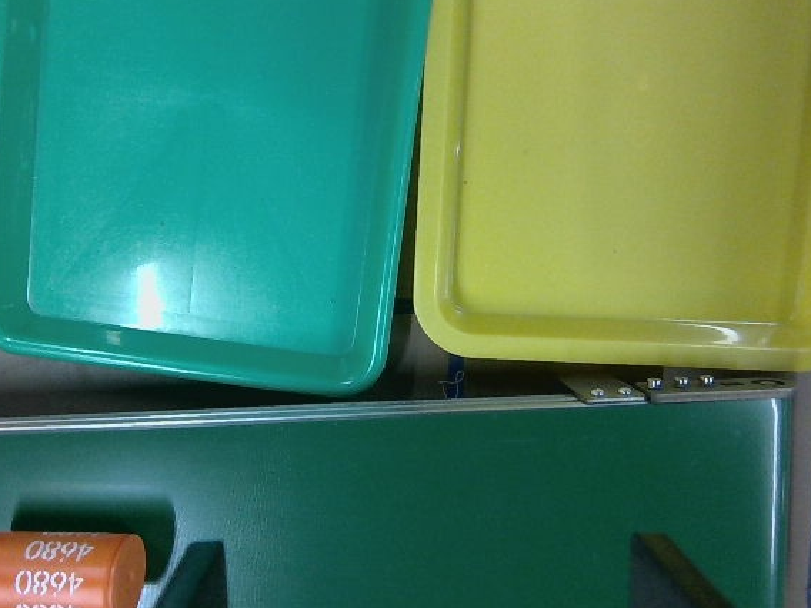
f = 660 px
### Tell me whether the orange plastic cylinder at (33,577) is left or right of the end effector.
left

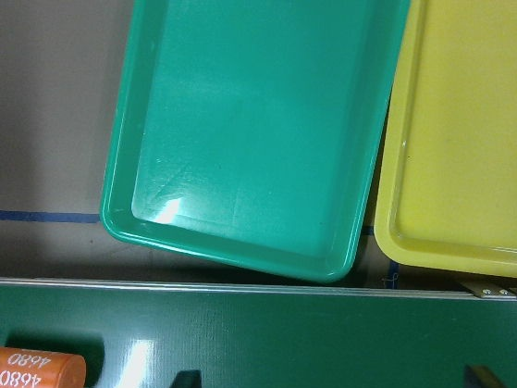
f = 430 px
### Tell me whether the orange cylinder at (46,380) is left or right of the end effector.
left

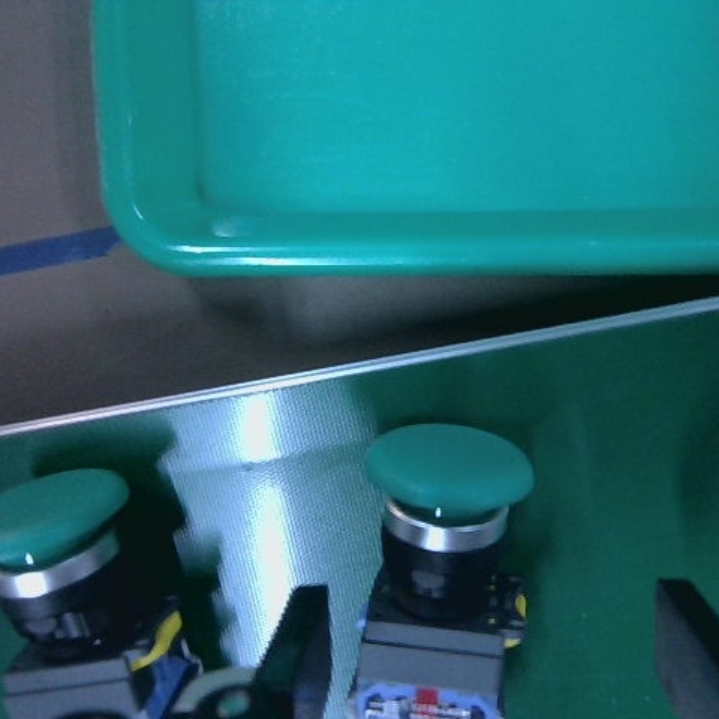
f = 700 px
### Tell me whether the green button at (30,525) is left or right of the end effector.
left

